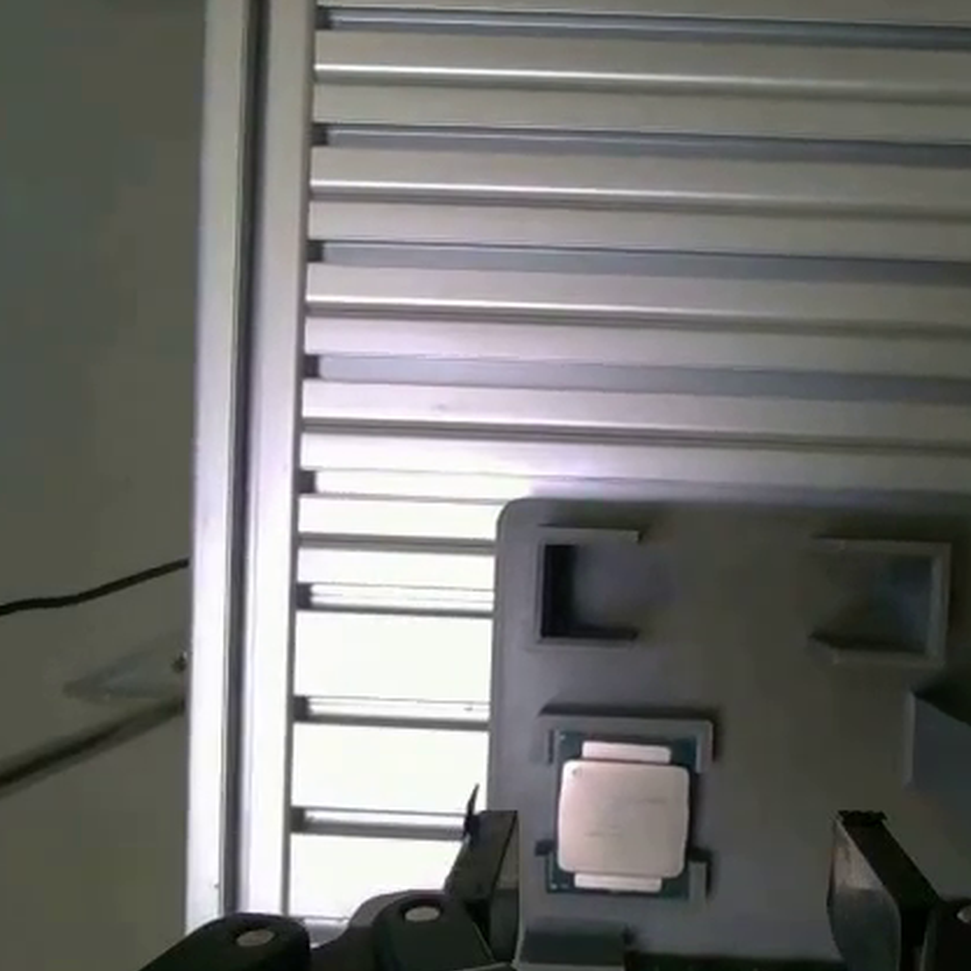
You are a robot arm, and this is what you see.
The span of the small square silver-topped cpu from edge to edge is 42 mm.
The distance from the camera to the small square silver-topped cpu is 299 mm.
